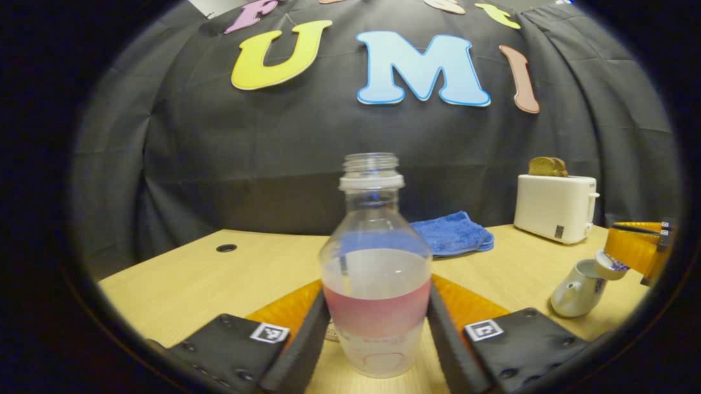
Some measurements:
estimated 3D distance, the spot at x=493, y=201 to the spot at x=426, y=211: 9 inches
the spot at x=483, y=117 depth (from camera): 18 inches
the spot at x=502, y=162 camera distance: 19 inches
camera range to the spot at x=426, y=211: 20 inches
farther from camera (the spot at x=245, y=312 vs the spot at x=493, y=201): the spot at x=493, y=201
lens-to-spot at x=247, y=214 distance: 23 inches
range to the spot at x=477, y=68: 17 inches
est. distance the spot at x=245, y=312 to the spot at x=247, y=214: 16 inches
